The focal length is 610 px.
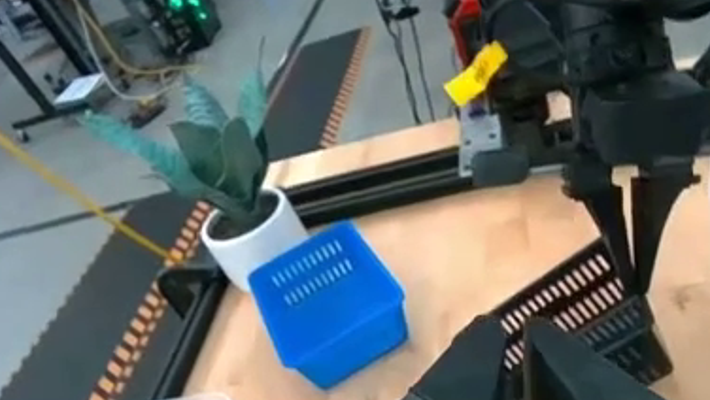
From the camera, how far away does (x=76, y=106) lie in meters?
4.41

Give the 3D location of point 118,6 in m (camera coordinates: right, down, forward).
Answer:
(-1.773, -1.467, 5.141)

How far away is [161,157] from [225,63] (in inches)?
151.69

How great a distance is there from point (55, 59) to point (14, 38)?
28.0 centimetres

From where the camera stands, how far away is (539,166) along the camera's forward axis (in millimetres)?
359

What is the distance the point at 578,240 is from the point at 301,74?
3.33 metres

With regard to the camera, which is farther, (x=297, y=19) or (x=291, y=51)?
(x=297, y=19)

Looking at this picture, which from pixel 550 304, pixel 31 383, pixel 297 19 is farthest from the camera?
pixel 297 19

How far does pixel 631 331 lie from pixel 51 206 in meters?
3.55

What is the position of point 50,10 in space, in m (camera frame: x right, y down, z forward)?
(-1.926, -1.208, 4.391)

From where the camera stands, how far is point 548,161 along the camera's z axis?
0.35 m

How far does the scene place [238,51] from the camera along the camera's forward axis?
14.471 feet

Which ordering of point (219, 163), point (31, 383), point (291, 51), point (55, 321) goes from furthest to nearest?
point (291, 51) → point (55, 321) → point (31, 383) → point (219, 163)

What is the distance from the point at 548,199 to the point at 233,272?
1.124ft

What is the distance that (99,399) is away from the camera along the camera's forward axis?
2.00 meters

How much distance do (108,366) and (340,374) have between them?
71.92 inches

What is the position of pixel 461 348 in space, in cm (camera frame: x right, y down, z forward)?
(1.6, 2.2, 9.0)

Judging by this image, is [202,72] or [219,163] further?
[202,72]

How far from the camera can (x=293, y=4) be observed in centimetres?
490.6

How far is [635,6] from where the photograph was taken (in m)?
0.28

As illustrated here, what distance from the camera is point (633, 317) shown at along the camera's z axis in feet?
1.11

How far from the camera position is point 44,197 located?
358.7 centimetres
